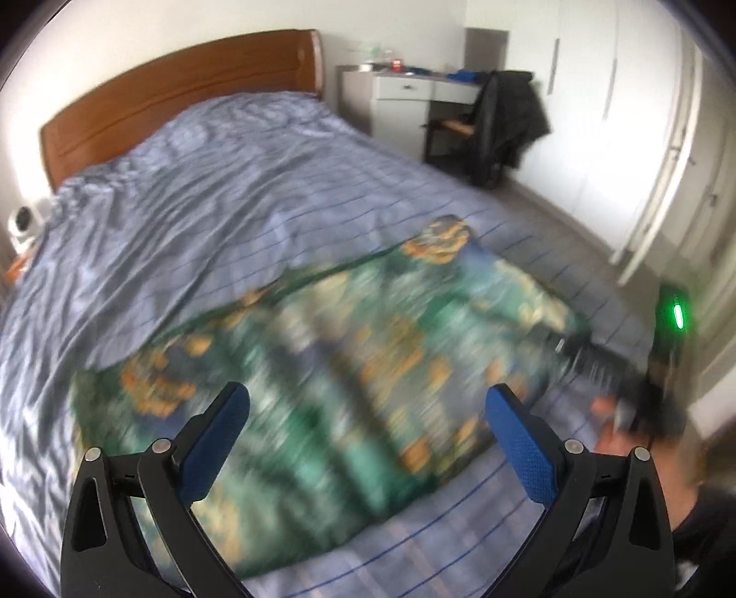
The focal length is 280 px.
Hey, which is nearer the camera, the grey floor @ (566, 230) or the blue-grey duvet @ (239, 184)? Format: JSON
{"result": "blue-grey duvet"}

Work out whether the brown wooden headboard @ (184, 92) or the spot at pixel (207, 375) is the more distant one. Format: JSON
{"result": "brown wooden headboard @ (184, 92)"}

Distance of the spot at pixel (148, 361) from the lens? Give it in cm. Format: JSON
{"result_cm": 25.6}

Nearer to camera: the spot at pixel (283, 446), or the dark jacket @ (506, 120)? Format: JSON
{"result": "spot at pixel (283, 446)"}

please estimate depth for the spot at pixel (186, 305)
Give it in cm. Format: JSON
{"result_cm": 38.3}

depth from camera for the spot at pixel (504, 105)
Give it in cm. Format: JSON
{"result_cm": 124.4}

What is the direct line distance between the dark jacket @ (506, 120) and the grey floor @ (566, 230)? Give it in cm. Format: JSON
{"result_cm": 83.3}

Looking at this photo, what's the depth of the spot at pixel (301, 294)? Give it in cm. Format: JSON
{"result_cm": 32.6}

